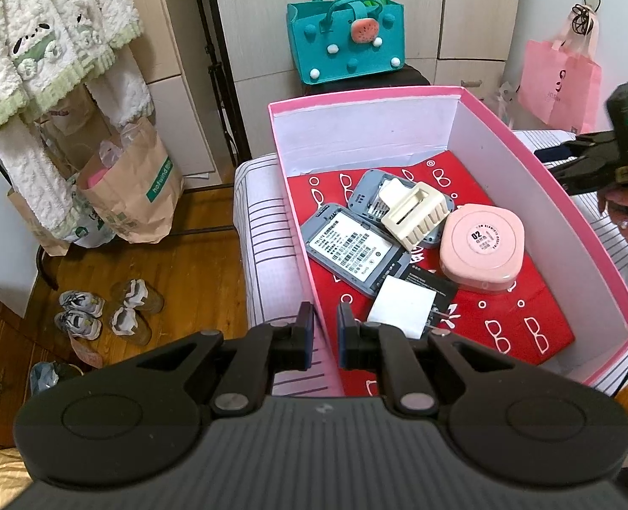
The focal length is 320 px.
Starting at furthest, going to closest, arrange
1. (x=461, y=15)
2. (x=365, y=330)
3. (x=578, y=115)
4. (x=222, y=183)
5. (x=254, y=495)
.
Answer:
1. (x=222, y=183)
2. (x=461, y=15)
3. (x=578, y=115)
4. (x=365, y=330)
5. (x=254, y=495)

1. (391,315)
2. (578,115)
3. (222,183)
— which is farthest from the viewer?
(222,183)

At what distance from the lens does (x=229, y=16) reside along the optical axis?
663 millimetres

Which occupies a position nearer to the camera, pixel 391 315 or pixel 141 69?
pixel 391 315

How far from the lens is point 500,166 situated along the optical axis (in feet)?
0.82

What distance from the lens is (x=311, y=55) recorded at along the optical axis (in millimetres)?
666

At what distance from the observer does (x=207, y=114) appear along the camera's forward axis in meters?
1.07

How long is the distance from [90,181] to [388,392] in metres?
1.04

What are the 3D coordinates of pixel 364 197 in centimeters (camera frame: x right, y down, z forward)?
(4.8, -5.4, 29.5)

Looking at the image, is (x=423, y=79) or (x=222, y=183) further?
(x=222, y=183)

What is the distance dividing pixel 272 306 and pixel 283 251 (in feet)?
0.18

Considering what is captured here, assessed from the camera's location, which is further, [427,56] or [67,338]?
[427,56]

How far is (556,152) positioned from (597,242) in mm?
191

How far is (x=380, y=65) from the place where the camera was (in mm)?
731

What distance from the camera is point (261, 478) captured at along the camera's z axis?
4.3 centimetres

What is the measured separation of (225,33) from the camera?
70.1 cm

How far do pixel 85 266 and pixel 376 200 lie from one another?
52.50 inches

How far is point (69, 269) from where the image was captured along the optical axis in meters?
1.11

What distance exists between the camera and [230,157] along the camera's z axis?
1301mm

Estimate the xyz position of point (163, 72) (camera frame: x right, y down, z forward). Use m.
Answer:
(-0.511, -0.600, 0.845)

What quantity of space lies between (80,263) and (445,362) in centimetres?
149.7

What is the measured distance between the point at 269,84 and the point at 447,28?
63.5 cm

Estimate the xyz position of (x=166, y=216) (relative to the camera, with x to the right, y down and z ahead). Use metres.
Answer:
(-0.480, -0.119, 0.946)
